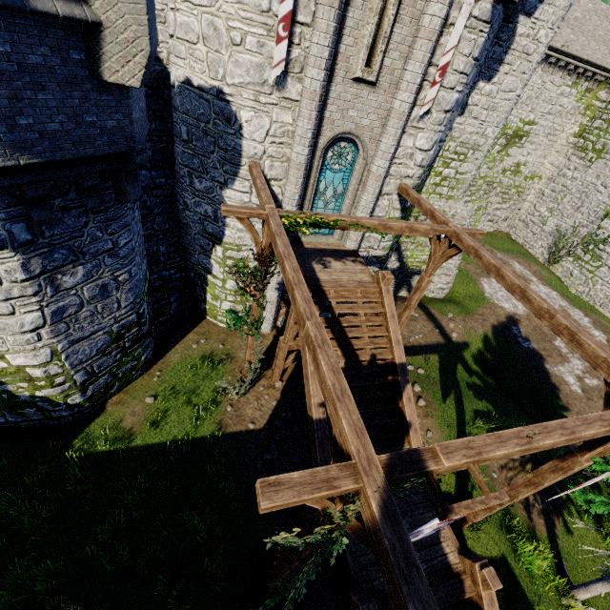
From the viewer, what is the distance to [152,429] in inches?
414

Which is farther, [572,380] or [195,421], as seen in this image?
[572,380]

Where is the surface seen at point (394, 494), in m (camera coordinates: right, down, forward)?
(2.44, 5.18, 8.35)

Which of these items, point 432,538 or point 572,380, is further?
point 572,380

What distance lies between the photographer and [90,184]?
6598mm

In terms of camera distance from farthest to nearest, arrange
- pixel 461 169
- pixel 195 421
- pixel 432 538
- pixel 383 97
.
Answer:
pixel 461 169 → pixel 195 421 → pixel 383 97 → pixel 432 538

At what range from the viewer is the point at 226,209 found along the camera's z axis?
7098 mm

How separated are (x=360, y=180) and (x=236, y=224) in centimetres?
486

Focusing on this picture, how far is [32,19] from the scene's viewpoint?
465cm

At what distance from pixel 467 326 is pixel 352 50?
48.9 feet

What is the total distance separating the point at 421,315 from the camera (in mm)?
17516

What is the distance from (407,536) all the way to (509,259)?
28.4 m

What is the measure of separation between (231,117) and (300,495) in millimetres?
9956

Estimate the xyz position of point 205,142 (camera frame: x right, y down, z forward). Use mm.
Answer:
(-3286, -5361, 10062)

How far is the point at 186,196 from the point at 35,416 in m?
8.82

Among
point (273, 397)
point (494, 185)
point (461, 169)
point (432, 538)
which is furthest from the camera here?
point (494, 185)

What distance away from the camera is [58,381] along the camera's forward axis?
8.93 m

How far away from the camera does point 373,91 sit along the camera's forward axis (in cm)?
938

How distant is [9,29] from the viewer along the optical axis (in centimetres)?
449

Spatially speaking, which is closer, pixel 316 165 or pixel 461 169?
pixel 316 165

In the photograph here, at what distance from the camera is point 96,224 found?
7.54m

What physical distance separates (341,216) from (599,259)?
27292 millimetres

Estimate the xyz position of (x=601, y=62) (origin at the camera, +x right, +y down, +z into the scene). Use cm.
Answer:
(2126, -1737, 2184)
